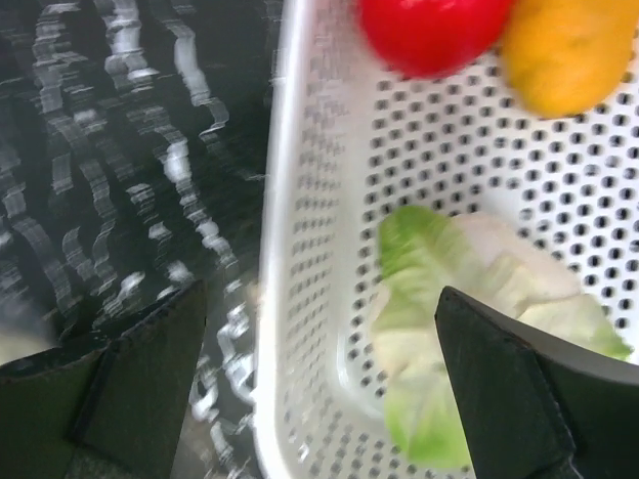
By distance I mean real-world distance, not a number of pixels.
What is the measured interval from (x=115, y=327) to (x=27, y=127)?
0.962 feet

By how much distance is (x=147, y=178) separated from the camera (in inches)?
11.66

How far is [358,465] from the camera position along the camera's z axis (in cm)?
23.7

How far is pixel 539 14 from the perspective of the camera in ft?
0.63

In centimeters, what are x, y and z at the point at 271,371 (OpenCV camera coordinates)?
(-2.4, 6.5, 19.9)

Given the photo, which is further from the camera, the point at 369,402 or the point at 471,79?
the point at 369,402

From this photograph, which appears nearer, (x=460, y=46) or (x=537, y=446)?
(x=537, y=446)

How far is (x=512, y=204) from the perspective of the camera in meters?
0.24

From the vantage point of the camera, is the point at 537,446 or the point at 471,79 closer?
the point at 537,446

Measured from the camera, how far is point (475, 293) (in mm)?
185

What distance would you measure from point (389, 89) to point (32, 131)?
0.900 ft

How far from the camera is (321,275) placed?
23.5 cm

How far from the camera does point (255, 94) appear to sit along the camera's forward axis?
10.83 inches

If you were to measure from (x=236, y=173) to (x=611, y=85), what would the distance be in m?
0.23

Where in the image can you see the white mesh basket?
(280, 238)

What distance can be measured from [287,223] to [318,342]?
9.5cm

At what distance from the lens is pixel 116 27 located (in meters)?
0.29

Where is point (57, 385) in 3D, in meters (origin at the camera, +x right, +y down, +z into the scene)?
(-0.044, 0.025, 0.067)
